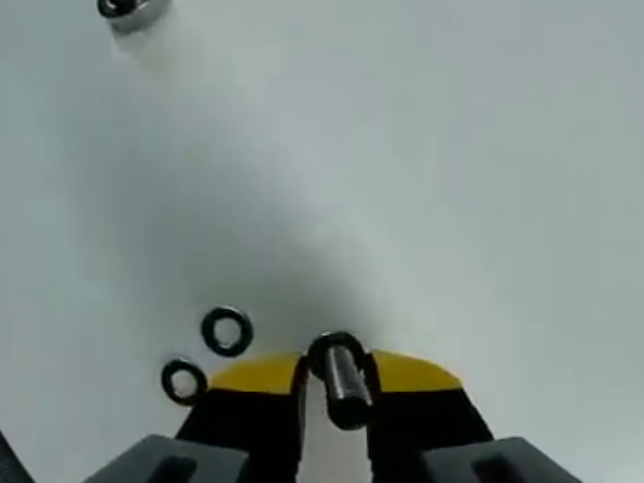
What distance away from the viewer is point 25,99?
14.2cm

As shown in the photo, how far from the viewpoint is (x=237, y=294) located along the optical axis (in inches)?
5.31

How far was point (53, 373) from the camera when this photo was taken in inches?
5.10

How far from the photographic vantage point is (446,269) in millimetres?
137

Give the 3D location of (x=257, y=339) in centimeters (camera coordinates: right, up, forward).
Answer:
(-2.4, -3.7, 13.3)

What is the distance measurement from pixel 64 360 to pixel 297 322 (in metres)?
0.11

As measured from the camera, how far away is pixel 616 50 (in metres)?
0.15

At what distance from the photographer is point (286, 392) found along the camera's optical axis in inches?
3.44

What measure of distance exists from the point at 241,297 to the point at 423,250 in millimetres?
70

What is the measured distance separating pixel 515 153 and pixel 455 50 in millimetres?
55

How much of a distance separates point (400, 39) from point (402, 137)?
0.161 feet

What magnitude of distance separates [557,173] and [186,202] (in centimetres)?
16.0

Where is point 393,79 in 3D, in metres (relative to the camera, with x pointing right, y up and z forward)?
(0.031, 0.067, 0.144)

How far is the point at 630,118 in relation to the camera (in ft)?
0.48

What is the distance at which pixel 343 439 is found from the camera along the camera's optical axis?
0.427 feet

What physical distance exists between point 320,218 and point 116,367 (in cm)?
10.5

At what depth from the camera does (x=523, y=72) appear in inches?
5.75

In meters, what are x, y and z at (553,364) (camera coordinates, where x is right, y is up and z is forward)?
(0.100, -0.057, 0.134)
